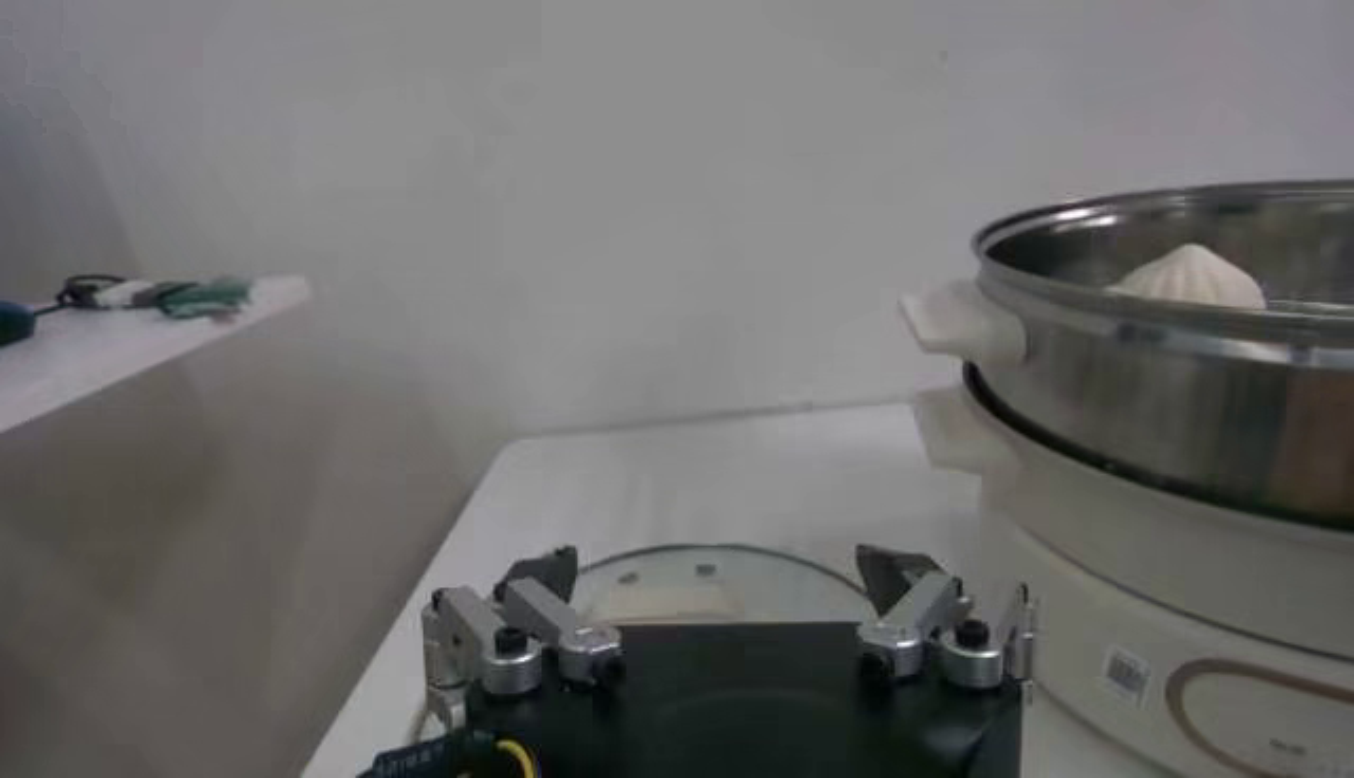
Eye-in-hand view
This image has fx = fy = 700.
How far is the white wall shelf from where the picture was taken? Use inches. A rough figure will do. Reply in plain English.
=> The range from the camera to the white wall shelf is 16 inches.
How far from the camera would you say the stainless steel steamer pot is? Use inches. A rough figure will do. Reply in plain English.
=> Along the camera's viewing axis, the stainless steel steamer pot is 9 inches out.
